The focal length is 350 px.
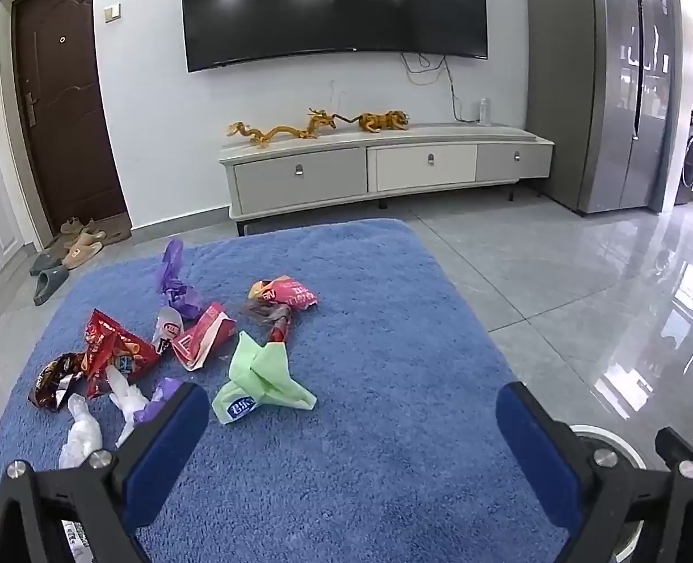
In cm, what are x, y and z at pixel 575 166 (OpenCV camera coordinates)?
(132.5, -66.9, 162.1)

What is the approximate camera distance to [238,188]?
143.0 centimetres

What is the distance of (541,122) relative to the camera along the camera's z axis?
1.77 m

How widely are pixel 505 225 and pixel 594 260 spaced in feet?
1.64

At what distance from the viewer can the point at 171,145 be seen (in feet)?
4.85

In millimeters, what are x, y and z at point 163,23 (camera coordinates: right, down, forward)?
(-864, -1205, 1124)

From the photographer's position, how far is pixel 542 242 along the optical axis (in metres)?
1.48

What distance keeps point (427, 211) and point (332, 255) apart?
1383 millimetres

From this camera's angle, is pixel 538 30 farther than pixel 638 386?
Yes

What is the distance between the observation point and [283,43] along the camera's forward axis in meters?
1.31

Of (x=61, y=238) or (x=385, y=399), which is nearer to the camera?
(x=385, y=399)

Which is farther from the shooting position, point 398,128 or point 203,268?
point 398,128

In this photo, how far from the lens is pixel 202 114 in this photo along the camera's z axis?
1.44 m

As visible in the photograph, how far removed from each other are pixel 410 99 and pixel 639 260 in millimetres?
1492

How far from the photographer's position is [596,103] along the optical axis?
4.326 ft

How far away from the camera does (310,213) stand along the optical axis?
176.2 cm

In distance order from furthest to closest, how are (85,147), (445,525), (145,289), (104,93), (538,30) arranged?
1. (85,147)
2. (538,30)
3. (104,93)
4. (145,289)
5. (445,525)

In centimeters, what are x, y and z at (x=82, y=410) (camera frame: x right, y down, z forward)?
(-26.2, 12.6, 25.3)

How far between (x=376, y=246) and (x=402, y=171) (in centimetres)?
120.4

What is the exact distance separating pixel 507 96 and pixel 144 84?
2058 mm

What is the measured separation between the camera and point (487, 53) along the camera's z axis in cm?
160.8

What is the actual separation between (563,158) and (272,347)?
6.911 ft

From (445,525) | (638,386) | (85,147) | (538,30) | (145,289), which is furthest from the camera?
(85,147)
